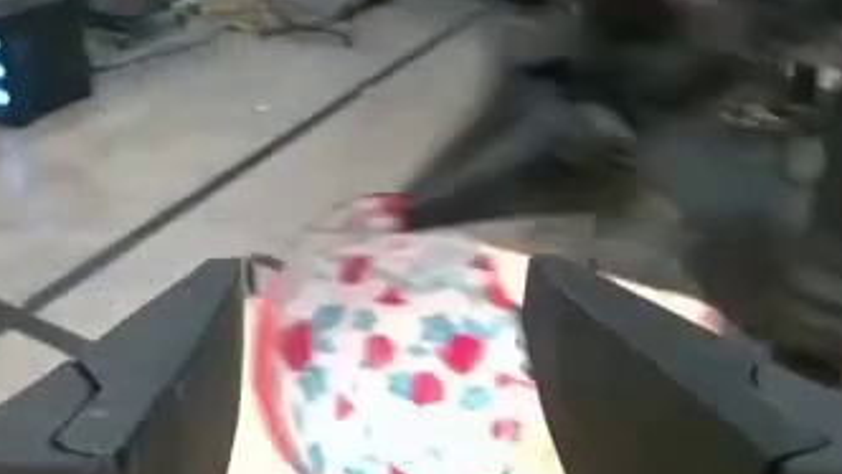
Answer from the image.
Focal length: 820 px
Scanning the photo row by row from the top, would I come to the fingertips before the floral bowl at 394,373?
yes
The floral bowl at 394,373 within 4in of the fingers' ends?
no
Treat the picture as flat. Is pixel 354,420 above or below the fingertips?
below
